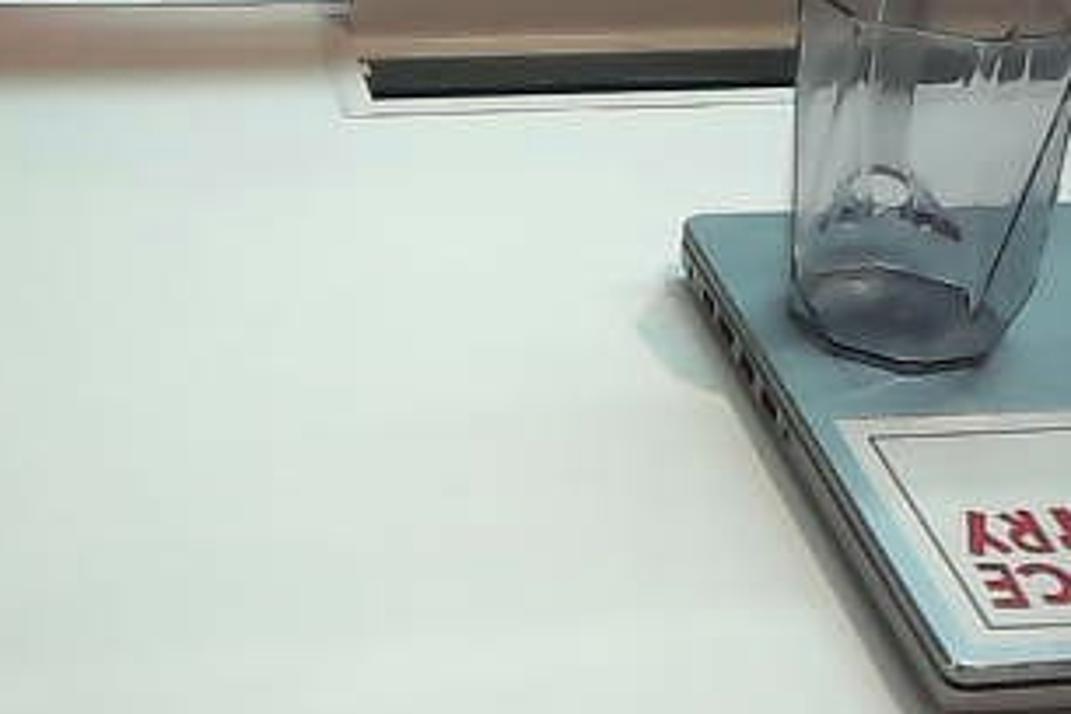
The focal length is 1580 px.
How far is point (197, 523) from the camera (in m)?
0.417
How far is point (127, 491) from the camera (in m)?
0.428
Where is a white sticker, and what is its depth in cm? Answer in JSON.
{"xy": [1069, 523], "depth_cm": 39.6}
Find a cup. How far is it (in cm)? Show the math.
Location: (946, 61)
Edge pixels: (795, 129), (1055, 186)
Apparent span = √((1055 - 795)² + (186 - 129)²) = 266 px
True span ≈ 7.2 cm
Distance = focal length × true span / apparent span = 1580 × 7.2 / 266 = 42.8 cm
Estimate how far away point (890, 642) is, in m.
0.383
